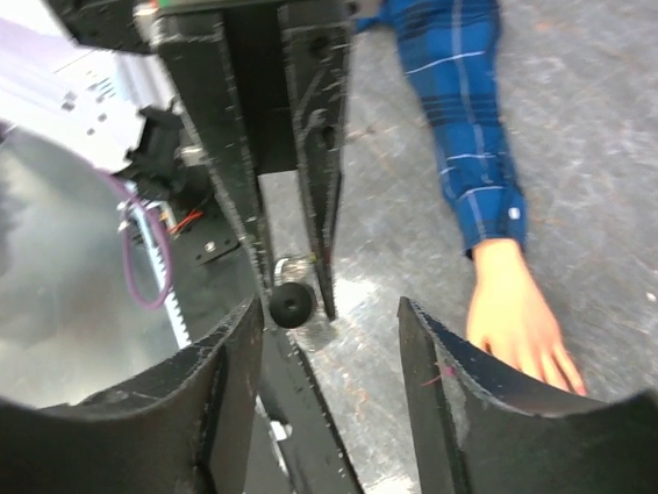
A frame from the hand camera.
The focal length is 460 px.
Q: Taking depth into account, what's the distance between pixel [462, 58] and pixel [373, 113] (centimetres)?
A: I get 12.4 centimetres.
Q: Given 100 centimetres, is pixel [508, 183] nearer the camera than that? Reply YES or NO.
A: YES.
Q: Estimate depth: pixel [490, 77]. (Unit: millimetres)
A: Depth: 517 millimetres.
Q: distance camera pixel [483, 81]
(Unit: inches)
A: The depth is 20.1 inches.
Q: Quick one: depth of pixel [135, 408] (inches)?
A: The depth is 2.6 inches.
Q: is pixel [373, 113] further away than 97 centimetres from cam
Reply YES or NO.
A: NO.
